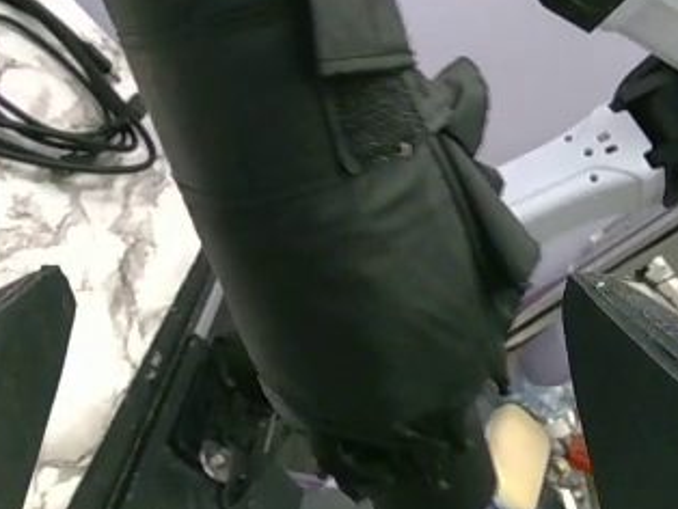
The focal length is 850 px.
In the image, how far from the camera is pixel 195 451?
553 mm

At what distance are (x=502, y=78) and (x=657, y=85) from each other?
12.23 inches

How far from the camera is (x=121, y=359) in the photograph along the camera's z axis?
21.85 inches

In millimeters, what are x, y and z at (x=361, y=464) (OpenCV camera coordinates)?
(4, 40, 164)

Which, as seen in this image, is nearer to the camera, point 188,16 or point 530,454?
point 188,16

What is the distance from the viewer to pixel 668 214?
32.81 inches

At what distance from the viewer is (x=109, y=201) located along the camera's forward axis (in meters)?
0.639

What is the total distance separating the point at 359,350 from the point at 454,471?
0.032 metres

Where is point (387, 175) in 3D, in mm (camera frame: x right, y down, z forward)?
(8, -13, 143)

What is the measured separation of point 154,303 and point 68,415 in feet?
0.450

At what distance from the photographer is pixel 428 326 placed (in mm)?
151

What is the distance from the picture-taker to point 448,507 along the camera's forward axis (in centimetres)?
16.5

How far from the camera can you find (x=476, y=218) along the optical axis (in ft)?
0.532

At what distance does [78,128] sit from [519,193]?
343 mm

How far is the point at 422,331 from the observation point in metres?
0.150

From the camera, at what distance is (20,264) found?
0.528 m

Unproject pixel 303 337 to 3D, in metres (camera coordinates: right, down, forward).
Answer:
(-0.006, 0.015, 0.153)

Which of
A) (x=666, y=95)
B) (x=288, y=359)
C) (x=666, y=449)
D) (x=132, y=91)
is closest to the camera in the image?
(x=666, y=449)

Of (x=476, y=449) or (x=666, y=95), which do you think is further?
(x=666, y=95)

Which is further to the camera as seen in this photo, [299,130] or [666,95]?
[666,95]

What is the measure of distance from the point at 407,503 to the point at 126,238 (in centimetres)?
49.6

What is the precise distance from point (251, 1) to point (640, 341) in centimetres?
7.8

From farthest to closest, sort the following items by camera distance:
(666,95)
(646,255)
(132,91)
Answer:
(646,255) > (132,91) > (666,95)
